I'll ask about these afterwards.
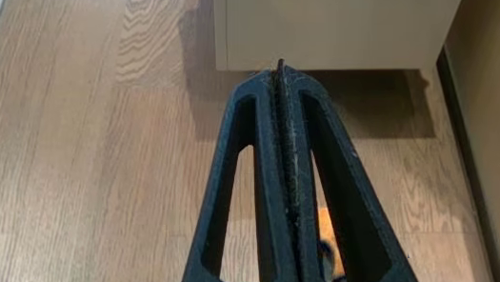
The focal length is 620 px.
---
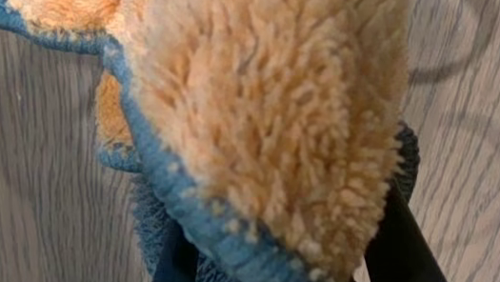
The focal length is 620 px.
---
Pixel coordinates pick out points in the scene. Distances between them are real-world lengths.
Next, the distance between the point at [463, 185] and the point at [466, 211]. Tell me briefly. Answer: Just about 1.5 cm.
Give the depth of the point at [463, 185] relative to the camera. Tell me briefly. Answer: Depth: 28.5 cm.
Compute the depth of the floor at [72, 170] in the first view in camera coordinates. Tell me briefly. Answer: Its depth is about 107.6 cm.
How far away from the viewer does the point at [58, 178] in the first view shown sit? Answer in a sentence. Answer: The camera is 106.5 cm from the point at [58, 178] in the first view shown.
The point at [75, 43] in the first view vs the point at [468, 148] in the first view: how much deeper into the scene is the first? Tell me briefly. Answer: Roughly 16.7 cm.
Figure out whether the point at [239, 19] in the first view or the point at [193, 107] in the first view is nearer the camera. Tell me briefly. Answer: The point at [239, 19] in the first view is closest.
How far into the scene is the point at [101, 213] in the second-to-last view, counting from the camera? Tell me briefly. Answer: I'd estimate 103.0 cm.
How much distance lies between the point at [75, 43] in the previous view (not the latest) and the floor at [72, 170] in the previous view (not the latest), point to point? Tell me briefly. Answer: I get 30.8 cm.
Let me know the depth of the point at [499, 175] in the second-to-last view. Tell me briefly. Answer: Somewhere near 96.4 cm.
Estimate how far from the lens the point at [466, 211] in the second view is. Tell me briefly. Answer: Around 29.2 cm.
